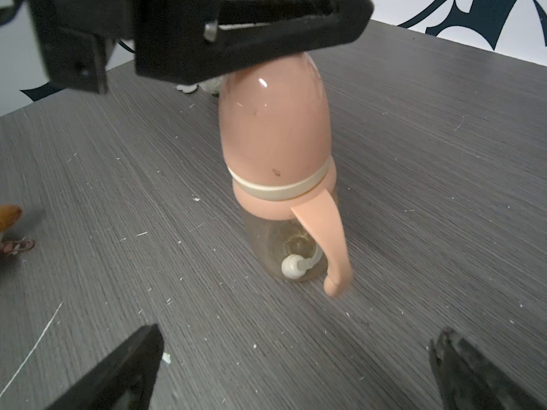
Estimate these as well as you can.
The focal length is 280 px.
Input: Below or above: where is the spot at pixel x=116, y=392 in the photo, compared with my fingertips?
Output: In the photo, the spot at pixel x=116, y=392 is below the fingertips.
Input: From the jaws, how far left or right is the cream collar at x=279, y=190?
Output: 1.4 cm left, roughly.
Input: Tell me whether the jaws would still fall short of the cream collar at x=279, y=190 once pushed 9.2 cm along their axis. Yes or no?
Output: no
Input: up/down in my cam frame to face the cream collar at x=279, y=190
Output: Shift up, then it points at the cream collar at x=279, y=190.
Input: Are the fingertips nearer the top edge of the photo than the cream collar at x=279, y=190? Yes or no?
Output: No.
